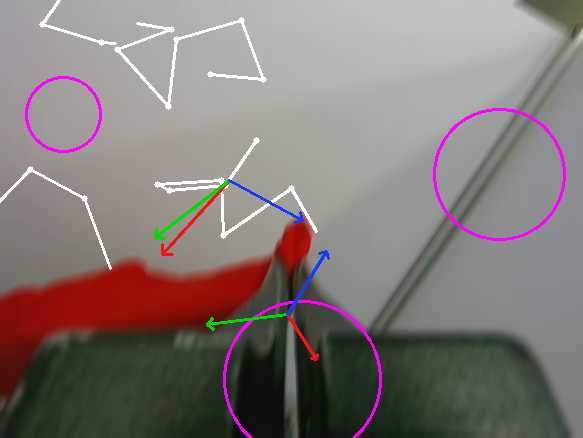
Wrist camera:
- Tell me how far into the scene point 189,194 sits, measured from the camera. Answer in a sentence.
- The distance from the camera to point 189,194 is 60.6 cm.
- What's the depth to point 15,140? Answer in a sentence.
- The camera sees point 15,140 at a depth of 55.1 cm.
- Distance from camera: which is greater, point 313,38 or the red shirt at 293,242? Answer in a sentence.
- From the camera's viewpoint, the farther of point 313,38 and the red shirt at 293,242 is point 313,38.
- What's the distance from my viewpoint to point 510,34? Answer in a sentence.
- Measured from the camera, point 510,34 is 51.8 cm away.
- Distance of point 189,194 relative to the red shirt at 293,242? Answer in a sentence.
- In the real scene, the red shirt at 293,242 and point 189,194 are separated by 49.8 cm, point to point.
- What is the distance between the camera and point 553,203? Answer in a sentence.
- The image puts point 553,203 at a depth of 54.1 cm.
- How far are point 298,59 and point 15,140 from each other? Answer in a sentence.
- The actual distance between point 298,59 and point 15,140 is close to 45.5 cm.
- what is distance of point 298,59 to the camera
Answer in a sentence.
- The distance from the camera to point 298,59 is 52.2 cm.
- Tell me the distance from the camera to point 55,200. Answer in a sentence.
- Point 55,200 sits 59.9 cm from the camera.
